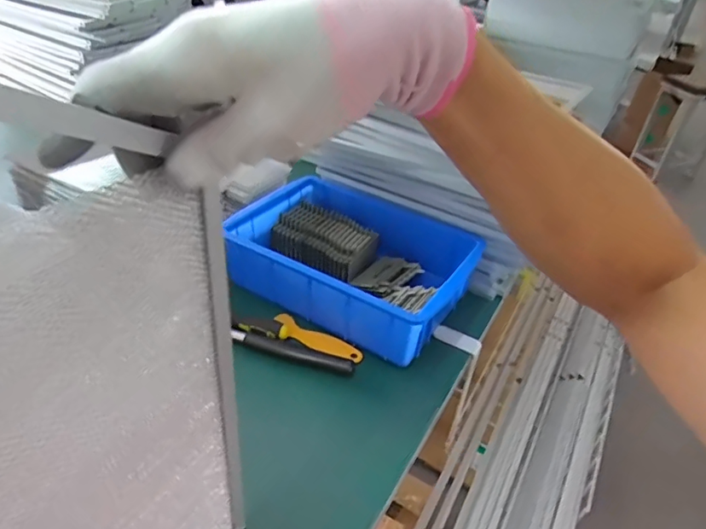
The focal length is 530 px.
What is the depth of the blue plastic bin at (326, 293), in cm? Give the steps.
Edges: (237, 211), (447, 316)
Actual size ≈ 31.3 cm
Size in pixels = √((447 − 237)² + (316 − 211)²) = 235 px
Distance = focal length × actual size ÷ size in pixels = 530 × 31.3 ÷ 235 = 70.6 cm
